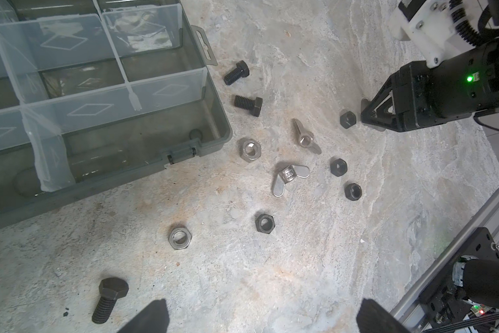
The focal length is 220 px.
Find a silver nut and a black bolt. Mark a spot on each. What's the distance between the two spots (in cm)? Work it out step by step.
Silver nut: pixel (251, 147), depth ≈ 28.0 cm
Black bolt: pixel (240, 72), depth ≈ 27.9 cm
Difference across the image ≈ 9.0 cm
Depth difference = 28.0 - 27.9 = 0.1 cm
Straight-line distance = √(difference across the image² + depth difference²) = √(9.0² + 0.1²) = 9.0 cm
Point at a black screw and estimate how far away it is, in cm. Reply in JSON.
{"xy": [114, 287], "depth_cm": 20.1}
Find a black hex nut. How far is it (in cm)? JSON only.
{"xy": [338, 166], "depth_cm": 31.1}
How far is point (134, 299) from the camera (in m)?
0.218
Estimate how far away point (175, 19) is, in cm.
23.1
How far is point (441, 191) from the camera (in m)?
0.386
